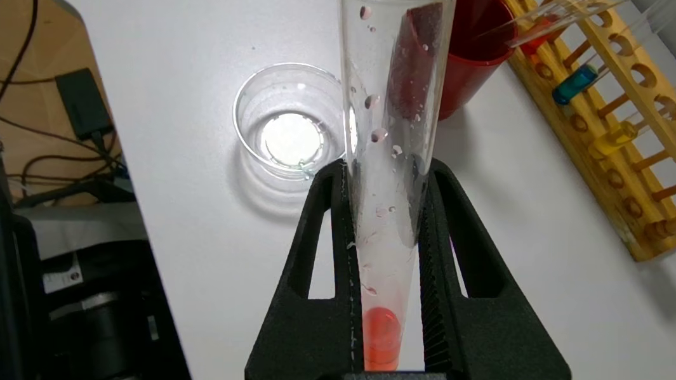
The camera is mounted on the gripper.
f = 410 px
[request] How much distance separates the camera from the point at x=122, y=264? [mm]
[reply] about 762 millimetres
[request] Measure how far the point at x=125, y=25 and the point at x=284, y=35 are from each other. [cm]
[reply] about 12.7 centimetres
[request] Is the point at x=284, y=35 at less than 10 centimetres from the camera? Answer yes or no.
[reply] no
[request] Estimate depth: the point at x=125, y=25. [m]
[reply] about 0.334 metres
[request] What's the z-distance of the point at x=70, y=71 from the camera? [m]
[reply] about 1.195 metres
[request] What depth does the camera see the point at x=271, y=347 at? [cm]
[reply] about 10.7 centimetres
